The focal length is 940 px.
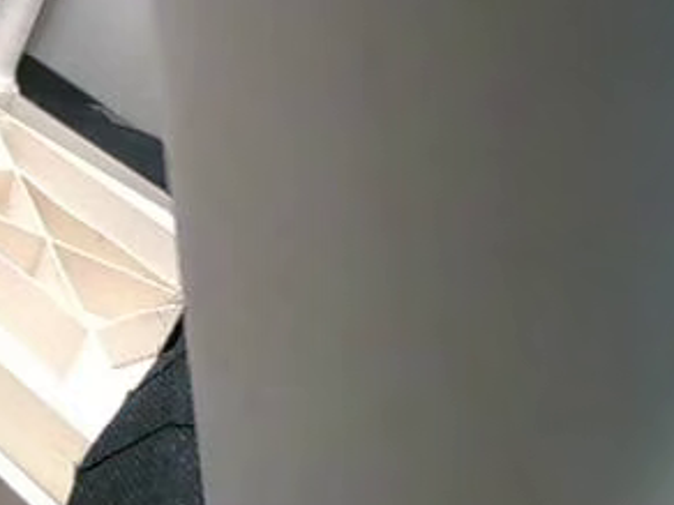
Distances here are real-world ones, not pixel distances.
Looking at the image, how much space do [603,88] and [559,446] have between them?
20mm

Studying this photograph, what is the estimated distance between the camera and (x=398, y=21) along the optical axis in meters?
0.042

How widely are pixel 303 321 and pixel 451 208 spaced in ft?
0.036

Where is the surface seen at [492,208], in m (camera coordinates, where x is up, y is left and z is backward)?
(0.002, -0.007, -0.045)

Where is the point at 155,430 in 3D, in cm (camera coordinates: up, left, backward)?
(-1.4, 1.5, -7.8)

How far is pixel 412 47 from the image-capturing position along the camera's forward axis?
42mm

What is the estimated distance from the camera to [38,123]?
2.504 ft

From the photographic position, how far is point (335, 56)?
1.71 inches

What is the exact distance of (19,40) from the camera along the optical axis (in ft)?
2.554

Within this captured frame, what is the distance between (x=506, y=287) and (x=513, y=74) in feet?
0.035

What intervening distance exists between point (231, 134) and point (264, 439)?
0.061 ft

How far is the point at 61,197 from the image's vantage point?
2.220 feet

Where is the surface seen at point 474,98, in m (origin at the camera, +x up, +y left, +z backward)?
(0.007, -0.006, -0.042)

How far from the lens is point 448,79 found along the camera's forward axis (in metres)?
0.042

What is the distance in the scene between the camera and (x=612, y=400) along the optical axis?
49mm

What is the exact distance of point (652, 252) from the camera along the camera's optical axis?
45 millimetres
